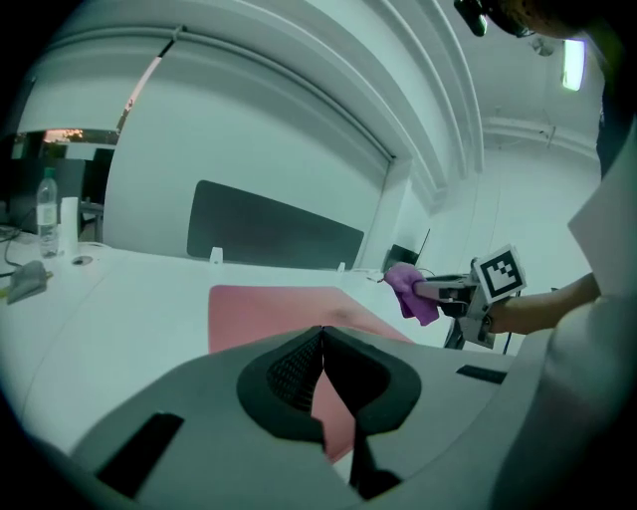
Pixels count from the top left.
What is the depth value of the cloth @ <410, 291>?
27.0 centimetres

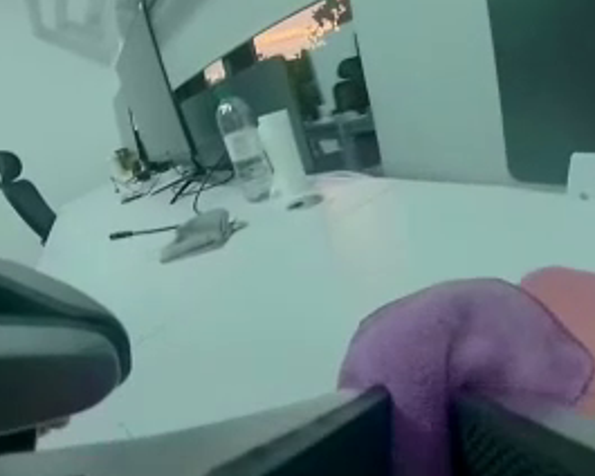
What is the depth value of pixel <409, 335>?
10.7 centimetres

